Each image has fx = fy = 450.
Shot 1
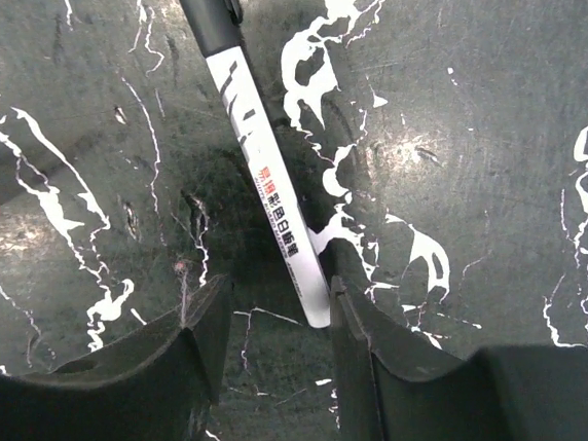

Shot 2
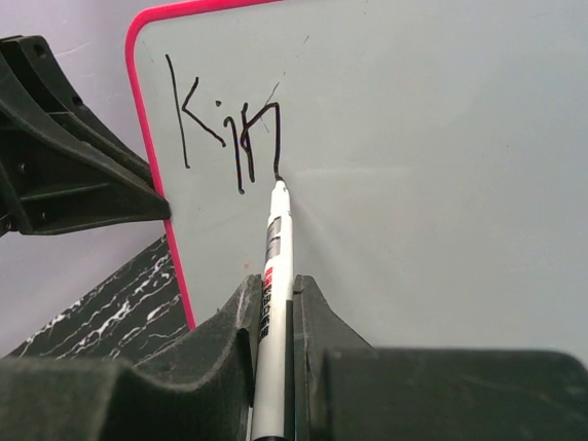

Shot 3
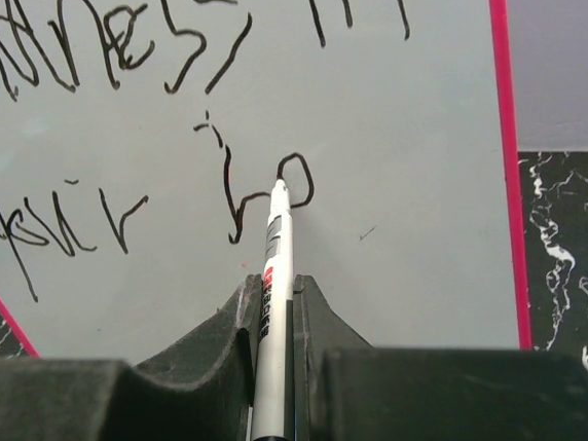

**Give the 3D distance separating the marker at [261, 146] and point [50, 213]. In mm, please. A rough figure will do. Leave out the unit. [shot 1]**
76

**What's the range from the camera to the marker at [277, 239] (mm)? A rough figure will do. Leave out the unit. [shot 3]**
160

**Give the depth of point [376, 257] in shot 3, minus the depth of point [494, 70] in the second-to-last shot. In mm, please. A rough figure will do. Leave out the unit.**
67

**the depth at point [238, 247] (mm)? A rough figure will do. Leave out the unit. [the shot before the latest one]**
236

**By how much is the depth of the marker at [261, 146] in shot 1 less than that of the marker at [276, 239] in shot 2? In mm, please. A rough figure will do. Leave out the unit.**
34

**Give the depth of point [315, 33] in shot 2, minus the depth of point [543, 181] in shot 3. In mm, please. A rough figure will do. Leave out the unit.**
-357

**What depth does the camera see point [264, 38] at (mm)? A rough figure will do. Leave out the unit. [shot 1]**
127

